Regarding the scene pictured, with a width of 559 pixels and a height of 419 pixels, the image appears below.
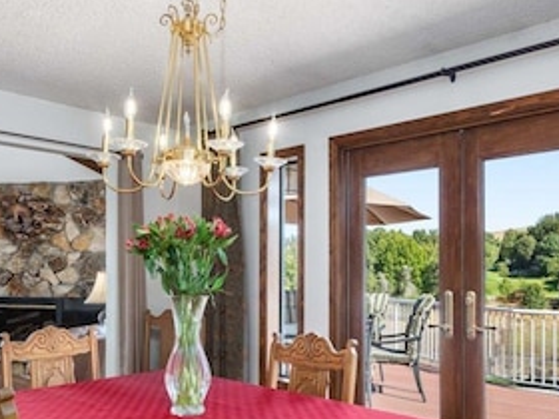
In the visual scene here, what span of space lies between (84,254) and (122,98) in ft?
12.1

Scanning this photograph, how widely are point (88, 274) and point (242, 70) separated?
15.0 ft

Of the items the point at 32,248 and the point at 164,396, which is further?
the point at 32,248

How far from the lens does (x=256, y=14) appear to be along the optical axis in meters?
2.94

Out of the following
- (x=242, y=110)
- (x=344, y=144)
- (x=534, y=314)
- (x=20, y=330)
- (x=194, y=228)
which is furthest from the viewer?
(x=20, y=330)

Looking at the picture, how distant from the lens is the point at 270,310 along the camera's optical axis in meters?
4.31

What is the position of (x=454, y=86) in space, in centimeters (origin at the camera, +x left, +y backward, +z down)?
(-97, -341, -66)

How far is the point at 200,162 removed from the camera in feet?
7.18

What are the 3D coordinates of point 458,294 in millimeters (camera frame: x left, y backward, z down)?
(-1007, -3312, 493)

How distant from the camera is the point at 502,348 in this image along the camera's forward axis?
3188mm

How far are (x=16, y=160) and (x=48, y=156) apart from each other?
64 centimetres

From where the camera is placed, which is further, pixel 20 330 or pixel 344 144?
pixel 20 330

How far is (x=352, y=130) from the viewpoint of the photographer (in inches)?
153

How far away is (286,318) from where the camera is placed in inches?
170

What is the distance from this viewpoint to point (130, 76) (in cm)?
378

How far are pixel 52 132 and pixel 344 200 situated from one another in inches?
85.7

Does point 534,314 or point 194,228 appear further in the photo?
point 534,314

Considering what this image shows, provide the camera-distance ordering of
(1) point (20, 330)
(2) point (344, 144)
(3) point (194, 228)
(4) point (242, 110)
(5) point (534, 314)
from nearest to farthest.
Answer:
(3) point (194, 228) < (5) point (534, 314) < (2) point (344, 144) < (4) point (242, 110) < (1) point (20, 330)

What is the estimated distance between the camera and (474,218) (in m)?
3.31

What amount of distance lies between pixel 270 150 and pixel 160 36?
133 cm

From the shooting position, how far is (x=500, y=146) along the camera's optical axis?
3258mm

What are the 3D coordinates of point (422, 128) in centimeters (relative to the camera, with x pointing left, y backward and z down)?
(-82, -351, -45)

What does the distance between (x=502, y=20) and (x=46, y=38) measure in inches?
91.4
